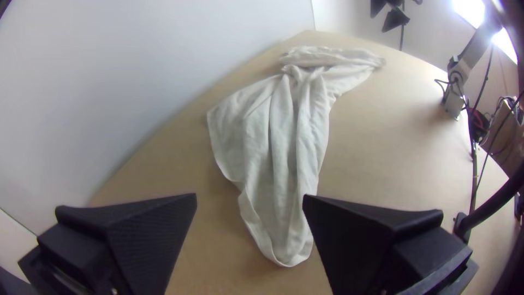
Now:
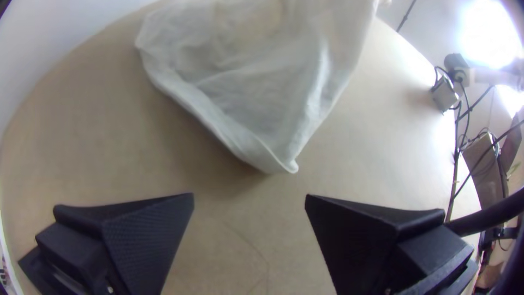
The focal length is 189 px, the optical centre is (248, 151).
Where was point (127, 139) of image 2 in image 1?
[244, 224]
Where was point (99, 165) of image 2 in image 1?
[225, 244]
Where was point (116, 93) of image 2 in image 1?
[218, 191]
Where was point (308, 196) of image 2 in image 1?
on the gripper
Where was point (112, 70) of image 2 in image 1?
[203, 171]
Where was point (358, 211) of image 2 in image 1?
on the gripper
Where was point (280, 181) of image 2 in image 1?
hidden
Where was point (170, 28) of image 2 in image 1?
[238, 130]
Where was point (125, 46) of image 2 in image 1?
[203, 148]
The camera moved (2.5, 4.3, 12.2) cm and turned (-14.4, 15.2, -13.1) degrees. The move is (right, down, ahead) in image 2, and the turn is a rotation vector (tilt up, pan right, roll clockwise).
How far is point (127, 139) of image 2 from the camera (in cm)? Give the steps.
Match in image 1: (244, 224)
Lens distortion: too large to triangulate
Estimated depth ≈ 16.8 cm
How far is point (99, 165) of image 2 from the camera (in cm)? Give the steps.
Match in image 1: (225, 244)
Lens distortion: too large to triangulate
Estimated depth ≈ 15.3 cm
